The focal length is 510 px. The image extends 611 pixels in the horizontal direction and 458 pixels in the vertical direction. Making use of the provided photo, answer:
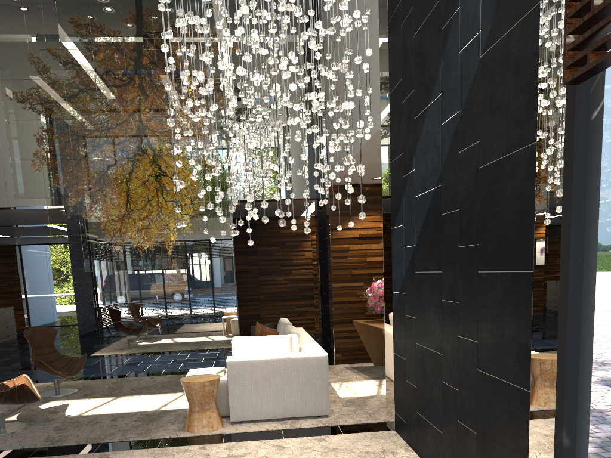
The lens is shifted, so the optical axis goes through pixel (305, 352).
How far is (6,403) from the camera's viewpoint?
5.28m

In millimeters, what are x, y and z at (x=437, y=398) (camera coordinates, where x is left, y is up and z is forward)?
(-936, -328, 3659)

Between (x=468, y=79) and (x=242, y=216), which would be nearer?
(x=468, y=79)

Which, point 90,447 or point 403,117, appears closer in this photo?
point 403,117

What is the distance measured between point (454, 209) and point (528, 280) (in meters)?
0.97

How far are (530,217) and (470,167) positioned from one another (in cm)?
73

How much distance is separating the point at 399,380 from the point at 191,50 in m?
2.98

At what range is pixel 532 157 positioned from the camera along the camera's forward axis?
227 cm

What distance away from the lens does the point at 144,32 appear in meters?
7.66

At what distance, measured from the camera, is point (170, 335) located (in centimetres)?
928

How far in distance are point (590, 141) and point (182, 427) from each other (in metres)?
4.32

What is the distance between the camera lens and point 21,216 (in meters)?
9.90

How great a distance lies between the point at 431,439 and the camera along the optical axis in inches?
151

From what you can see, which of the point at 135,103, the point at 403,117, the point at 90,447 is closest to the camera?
the point at 403,117

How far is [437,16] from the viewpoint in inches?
128

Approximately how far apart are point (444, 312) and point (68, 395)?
545cm

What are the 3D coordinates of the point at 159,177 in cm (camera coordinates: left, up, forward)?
(227, 272, 799)

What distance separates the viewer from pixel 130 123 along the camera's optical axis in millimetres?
7831

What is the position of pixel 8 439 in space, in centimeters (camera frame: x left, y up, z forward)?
(294, -86, 508)

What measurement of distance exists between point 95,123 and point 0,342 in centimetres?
826

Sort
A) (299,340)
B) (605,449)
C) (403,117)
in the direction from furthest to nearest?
(299,340)
(403,117)
(605,449)

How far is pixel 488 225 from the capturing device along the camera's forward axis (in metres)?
2.73

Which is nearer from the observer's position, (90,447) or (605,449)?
(605,449)
